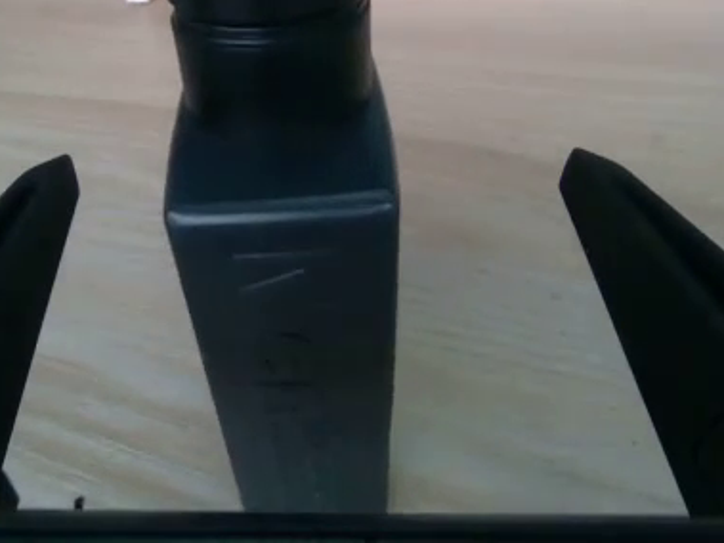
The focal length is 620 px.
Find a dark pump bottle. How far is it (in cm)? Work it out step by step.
Pixel: (283, 190)
Endpoints: (167, 189), (396, 179)
Size in pixels = √((396 - 167)² + (189 - 179)²) = 229 px
Actual size ≈ 3.1 cm
Distance = focal length · actual size / size in pixels = 620 · 3.1 / 229 = 8.4 cm
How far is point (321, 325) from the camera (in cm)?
9.4
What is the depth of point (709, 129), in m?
0.251
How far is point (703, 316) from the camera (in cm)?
8.0
